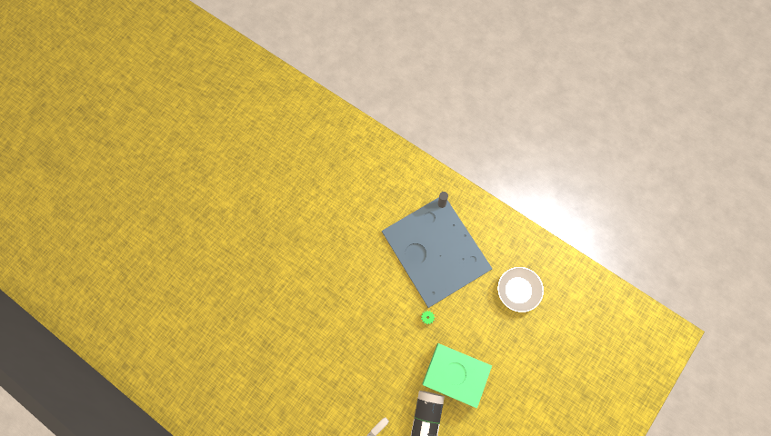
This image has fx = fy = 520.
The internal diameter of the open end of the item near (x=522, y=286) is 93 mm.
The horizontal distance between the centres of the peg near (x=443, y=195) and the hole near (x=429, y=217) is 44 mm.
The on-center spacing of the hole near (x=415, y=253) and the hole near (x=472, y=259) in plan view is 128 mm.
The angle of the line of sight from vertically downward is 14 deg.
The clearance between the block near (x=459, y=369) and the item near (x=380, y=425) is 103 mm.
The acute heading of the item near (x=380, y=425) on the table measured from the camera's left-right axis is 43 deg.
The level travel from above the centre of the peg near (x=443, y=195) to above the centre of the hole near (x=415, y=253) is 132 mm.
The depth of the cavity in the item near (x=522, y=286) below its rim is 21 mm.
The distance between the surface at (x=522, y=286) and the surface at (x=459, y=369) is 231 mm.
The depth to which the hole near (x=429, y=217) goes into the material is 5 mm.
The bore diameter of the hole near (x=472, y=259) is 16 mm.
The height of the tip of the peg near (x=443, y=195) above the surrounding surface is 64 mm.
